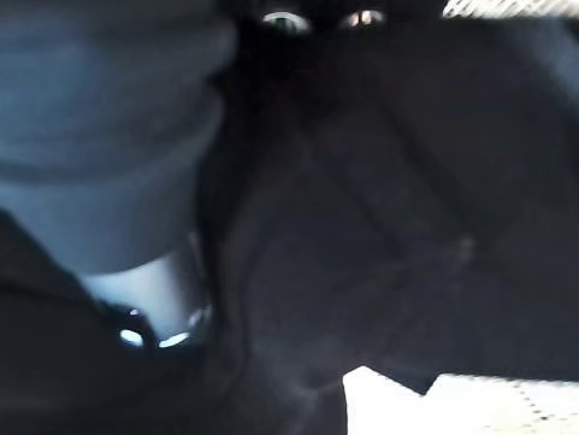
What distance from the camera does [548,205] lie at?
85 millimetres

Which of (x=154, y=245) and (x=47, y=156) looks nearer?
(x=47, y=156)

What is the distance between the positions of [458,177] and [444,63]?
0.078ft

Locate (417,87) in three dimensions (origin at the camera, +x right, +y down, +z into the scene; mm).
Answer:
(26, -27, 82)

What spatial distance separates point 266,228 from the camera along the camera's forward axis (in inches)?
4.39

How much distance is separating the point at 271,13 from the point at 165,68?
0.108 feet

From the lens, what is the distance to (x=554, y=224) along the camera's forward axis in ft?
0.278

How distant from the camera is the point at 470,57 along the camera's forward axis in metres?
0.082

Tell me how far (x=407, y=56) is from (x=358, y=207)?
0.108ft

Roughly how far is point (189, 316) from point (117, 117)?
6.8 centimetres

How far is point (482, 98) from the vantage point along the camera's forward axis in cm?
8.2

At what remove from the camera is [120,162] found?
0.263ft

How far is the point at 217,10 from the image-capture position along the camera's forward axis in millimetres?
68

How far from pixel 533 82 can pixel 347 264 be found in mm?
53

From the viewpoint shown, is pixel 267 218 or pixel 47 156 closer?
pixel 47 156

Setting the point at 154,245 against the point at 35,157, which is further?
the point at 154,245

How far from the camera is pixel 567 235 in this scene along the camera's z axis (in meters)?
0.084

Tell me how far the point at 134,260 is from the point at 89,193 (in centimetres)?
2.9

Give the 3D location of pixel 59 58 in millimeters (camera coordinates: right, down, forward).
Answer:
(-47, -33, 77)

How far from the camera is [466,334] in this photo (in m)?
0.088

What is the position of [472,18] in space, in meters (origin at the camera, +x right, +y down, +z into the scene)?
(0.038, -0.041, 0.084)
